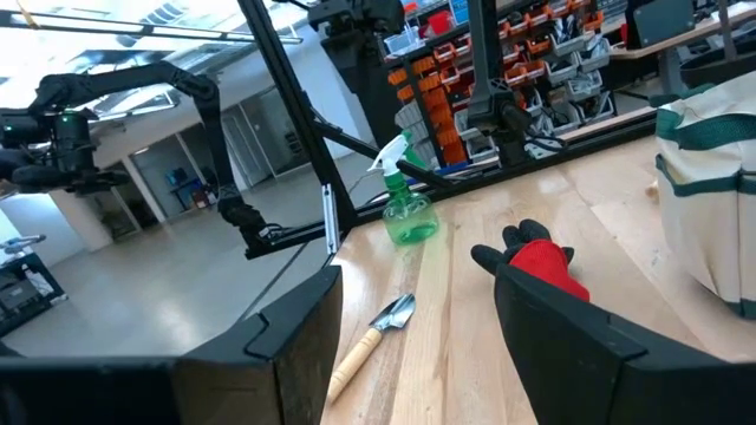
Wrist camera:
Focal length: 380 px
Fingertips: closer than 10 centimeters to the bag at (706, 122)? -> no
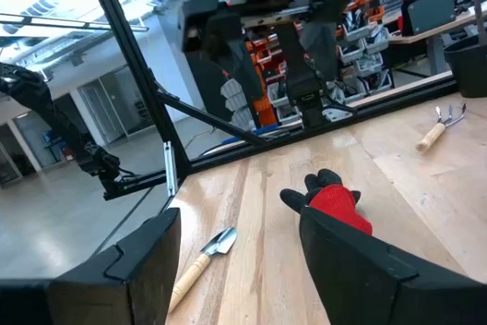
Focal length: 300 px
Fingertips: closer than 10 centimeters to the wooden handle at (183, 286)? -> no
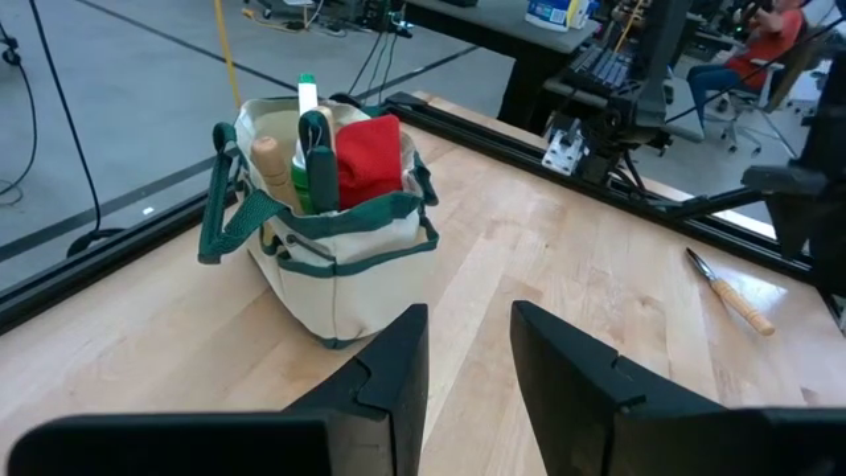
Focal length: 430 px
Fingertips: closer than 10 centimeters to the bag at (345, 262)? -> no
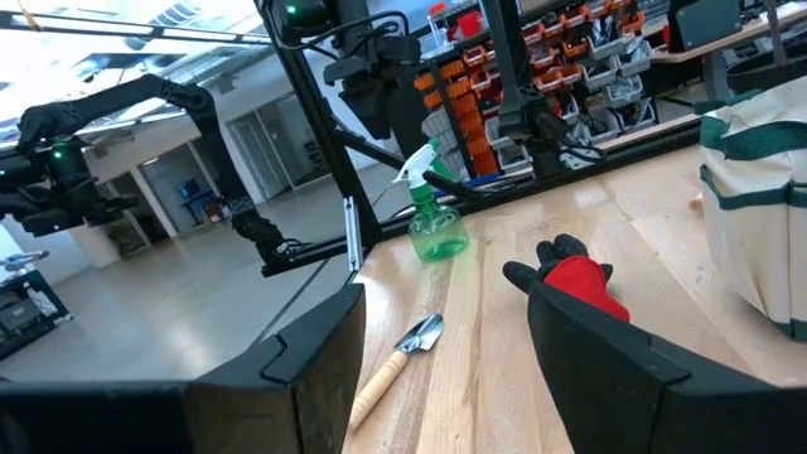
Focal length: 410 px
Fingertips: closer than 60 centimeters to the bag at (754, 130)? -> yes
